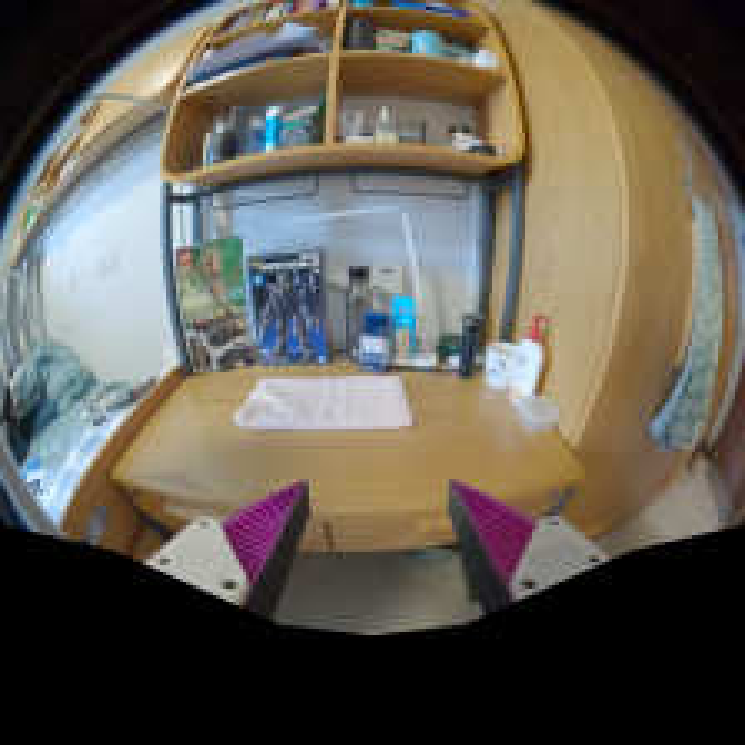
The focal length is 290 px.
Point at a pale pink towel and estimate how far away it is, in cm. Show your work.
Pixel: (327, 404)
Edges: (244, 404), (407, 404)
Size in pixels = 407 - 244 = 163 px
Physical size ~ 35.1 cm
Distance = focal length * physical size / size in pixels = 290 * 35.1 / 163 = 62.4 cm
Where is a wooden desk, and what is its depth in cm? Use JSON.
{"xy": [234, 457], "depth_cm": 46.2}
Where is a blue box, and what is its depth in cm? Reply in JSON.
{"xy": [287, 307], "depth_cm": 70.7}
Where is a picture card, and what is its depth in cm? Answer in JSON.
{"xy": [214, 300], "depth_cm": 68.4}
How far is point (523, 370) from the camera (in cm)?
56.3
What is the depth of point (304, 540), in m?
0.420
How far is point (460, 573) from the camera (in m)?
0.937
